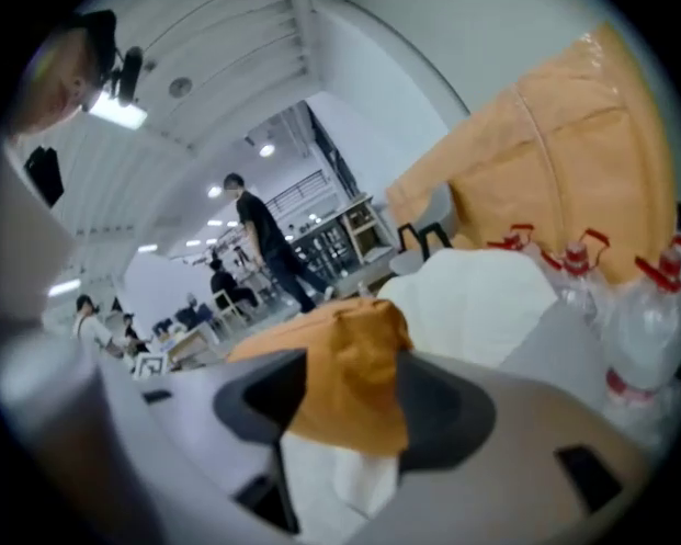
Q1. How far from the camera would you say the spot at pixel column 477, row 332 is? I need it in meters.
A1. 0.32 m or so.

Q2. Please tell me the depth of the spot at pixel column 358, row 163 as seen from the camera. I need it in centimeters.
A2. 217 cm from the camera.

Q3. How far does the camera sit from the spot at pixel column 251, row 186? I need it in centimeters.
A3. Around 620 cm.

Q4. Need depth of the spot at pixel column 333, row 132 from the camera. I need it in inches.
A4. That's 89 in.

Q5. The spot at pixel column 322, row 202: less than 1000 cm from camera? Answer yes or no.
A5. Yes

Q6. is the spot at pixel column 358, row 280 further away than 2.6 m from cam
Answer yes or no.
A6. No

